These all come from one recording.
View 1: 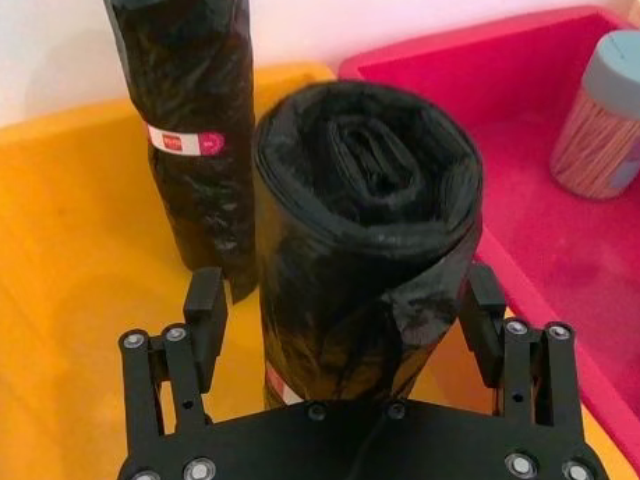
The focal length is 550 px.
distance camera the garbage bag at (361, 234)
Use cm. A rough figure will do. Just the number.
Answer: 9
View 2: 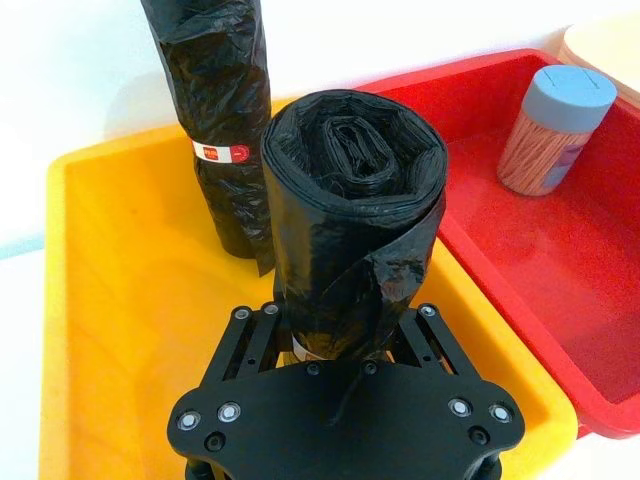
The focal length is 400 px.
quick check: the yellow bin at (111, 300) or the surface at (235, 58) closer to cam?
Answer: surface at (235, 58)
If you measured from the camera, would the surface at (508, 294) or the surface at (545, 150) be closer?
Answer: surface at (508, 294)
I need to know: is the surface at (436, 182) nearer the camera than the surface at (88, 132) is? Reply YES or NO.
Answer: YES.
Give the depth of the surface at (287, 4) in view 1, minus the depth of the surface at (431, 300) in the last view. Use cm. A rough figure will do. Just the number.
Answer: 10
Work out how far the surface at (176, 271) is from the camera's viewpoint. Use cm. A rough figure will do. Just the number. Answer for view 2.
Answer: 27
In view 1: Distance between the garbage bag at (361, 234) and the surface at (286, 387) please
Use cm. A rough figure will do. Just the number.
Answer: 7
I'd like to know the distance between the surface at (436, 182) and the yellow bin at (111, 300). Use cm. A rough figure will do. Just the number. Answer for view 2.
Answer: 21
